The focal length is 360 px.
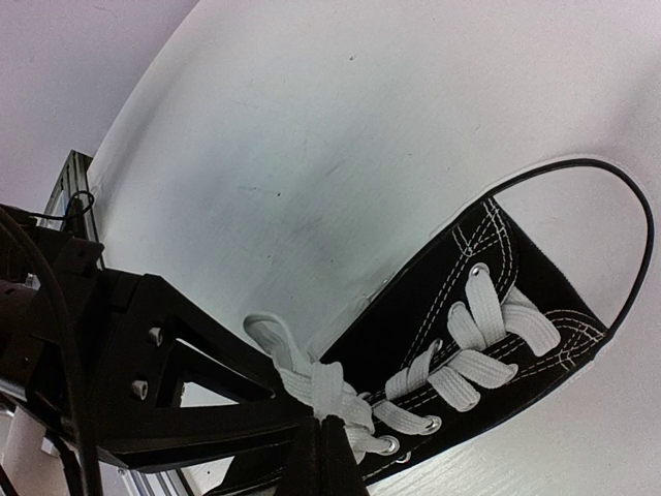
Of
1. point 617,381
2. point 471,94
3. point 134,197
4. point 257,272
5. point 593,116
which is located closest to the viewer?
point 617,381

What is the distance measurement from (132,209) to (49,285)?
29.7 centimetres

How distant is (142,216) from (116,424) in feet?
0.966

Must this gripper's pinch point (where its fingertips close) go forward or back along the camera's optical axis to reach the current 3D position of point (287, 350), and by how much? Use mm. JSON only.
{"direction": "forward", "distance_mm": 37}

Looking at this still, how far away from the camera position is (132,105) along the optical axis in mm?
426

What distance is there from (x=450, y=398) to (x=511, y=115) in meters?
0.146

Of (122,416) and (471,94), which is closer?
(122,416)

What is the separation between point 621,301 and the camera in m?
0.096

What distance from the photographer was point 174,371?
141 mm

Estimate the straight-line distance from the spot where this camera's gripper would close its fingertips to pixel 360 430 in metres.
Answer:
0.028

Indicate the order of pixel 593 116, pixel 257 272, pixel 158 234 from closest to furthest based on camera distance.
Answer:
pixel 593 116, pixel 257 272, pixel 158 234

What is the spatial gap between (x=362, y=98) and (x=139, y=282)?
17.4cm

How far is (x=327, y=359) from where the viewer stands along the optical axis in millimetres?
165

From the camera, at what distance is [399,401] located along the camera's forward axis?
0.392 ft

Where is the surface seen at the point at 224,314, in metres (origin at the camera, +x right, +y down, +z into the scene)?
(-0.070, 0.047, 0.246)

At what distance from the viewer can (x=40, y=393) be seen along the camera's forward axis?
0.249ft

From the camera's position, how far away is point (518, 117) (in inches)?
6.35

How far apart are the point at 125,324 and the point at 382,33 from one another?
23.8cm

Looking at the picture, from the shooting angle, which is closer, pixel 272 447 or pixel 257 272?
pixel 272 447

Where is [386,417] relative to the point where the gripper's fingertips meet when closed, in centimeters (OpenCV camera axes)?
(2.1, 1.0, 2.3)

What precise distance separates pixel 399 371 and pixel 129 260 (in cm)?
30.9

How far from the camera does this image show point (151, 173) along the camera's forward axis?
0.346m

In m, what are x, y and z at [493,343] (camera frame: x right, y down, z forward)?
(0.059, 0.033, 0.111)

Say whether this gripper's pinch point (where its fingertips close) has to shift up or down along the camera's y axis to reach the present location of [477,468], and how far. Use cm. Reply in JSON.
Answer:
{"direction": "down", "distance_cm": 5.6}

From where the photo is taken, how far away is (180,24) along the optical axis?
42.4 centimetres

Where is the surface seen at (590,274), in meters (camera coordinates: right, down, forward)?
(0.093, 0.009, 0.100)

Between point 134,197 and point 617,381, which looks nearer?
point 617,381
